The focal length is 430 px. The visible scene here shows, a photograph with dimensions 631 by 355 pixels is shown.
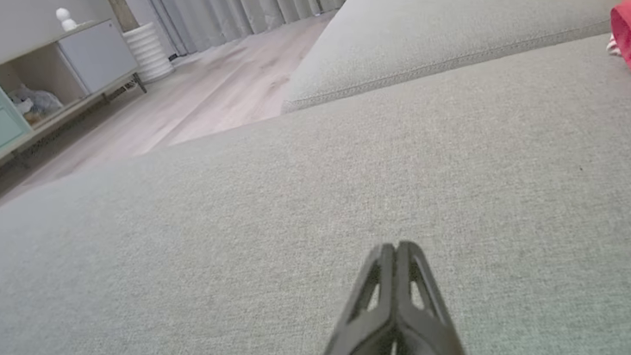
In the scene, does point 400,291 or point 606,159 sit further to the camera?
point 606,159

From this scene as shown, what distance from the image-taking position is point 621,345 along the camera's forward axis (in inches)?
5.04

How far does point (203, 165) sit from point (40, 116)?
262.1 centimetres

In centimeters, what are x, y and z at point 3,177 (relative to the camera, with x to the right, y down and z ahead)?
(-160.3, 1.3, 248.1)

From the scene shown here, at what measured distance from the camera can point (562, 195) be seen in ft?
0.633

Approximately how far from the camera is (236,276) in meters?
0.242

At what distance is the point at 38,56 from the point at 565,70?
2.991 meters

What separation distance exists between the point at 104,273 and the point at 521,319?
0.867 ft

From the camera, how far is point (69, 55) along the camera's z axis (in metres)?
2.696

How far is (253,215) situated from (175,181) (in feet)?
0.447

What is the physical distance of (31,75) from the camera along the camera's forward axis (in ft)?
9.078

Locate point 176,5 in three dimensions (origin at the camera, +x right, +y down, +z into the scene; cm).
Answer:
(-115.2, -144.5, 400.0)

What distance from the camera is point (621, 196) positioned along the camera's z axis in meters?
0.178

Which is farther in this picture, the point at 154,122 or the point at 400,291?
the point at 154,122

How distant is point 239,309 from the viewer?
219 millimetres

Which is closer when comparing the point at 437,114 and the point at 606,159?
the point at 606,159

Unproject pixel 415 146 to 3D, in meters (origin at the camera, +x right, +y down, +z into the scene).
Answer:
(0.067, -0.021, 0.284)

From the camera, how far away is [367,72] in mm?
633

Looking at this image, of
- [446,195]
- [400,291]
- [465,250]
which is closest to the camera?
[400,291]

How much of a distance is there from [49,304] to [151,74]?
11.169 feet

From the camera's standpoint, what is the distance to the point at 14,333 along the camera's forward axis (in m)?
0.287

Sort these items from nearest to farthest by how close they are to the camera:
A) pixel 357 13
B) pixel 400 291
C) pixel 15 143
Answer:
pixel 400 291
pixel 357 13
pixel 15 143

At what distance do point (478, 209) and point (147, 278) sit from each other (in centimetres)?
20.2
